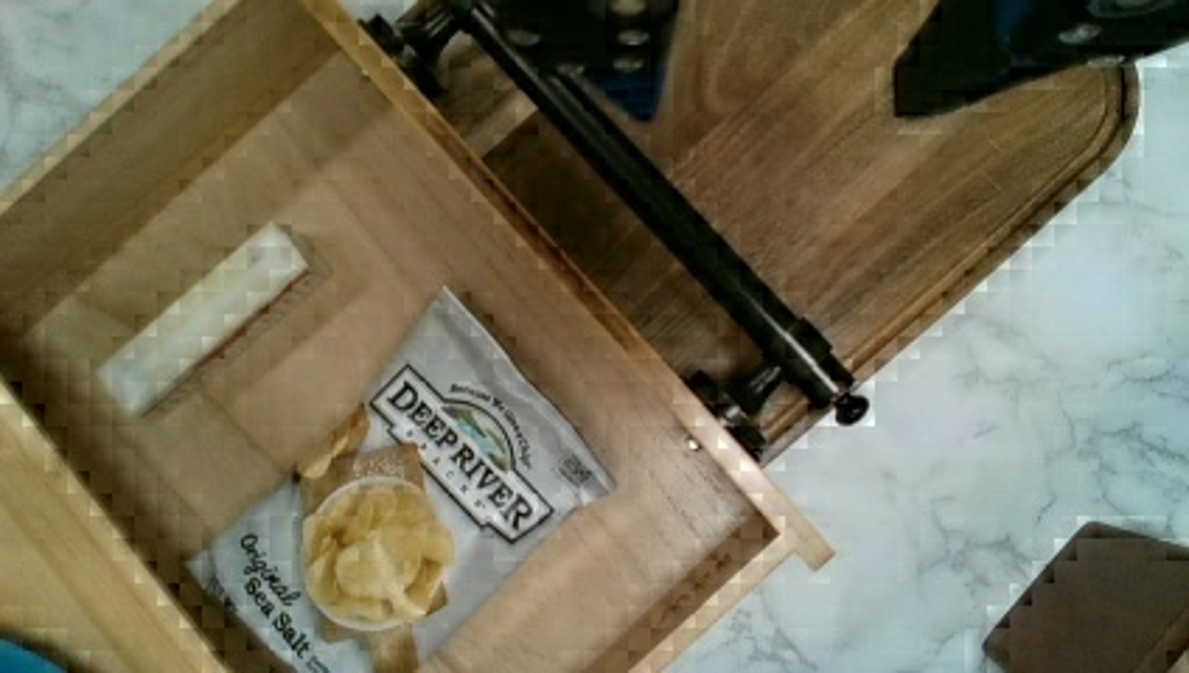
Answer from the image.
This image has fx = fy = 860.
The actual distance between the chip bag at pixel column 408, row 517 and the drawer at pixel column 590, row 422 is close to 9.9cm.
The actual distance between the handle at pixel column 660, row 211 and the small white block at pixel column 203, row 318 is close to 23.0cm.
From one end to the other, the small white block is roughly 11.3cm.
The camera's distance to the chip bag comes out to 40.4cm.
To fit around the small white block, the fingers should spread 2.9cm.
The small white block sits 42.5cm from the camera.
